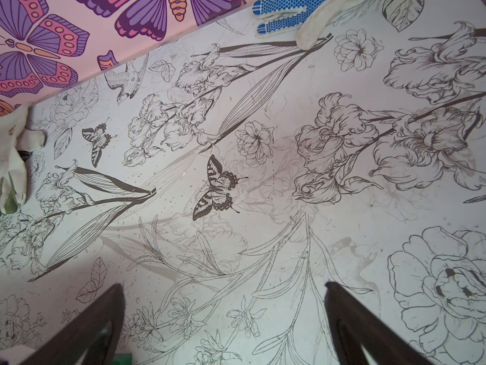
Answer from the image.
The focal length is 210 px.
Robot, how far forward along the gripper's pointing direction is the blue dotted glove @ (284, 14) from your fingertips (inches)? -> 13.3 inches
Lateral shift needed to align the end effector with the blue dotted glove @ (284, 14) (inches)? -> 3.7 inches to the right
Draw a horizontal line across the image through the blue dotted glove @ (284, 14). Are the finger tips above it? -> no
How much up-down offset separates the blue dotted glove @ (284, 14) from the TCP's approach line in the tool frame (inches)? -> 6.3 inches up
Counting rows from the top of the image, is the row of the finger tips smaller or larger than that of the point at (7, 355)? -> smaller
